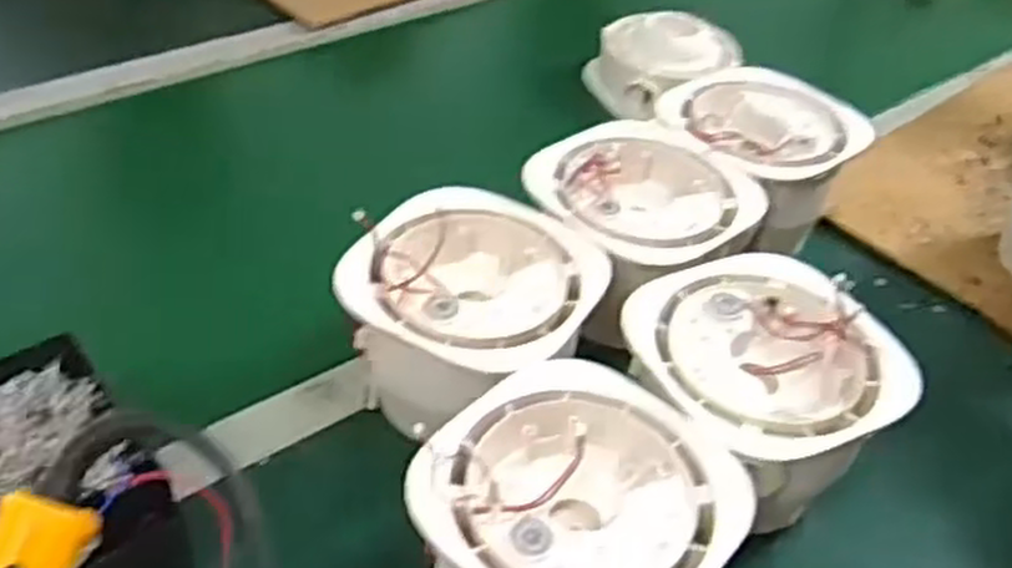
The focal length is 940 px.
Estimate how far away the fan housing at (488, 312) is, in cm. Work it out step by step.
Edge pixels: (370, 391), (609, 258)
Actual size ≈ 16.5 cm
Size in pixels = sqrt((609 - 370)^2 + (391 - 258)^2) = 274 px
Depth = focal length * actual size / size in pixels = 940 * 16.5 / 274 = 56.6 cm
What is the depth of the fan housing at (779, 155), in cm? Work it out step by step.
Edge pixels: (657, 99), (823, 212)
Actual size ≈ 15.7 cm
Size in pixels = sqrt((823 - 657)^2 + (212 - 99)^2) = 201 px
Depth = focal length * actual size / size in pixels = 940 * 15.7 / 201 = 73.4 cm
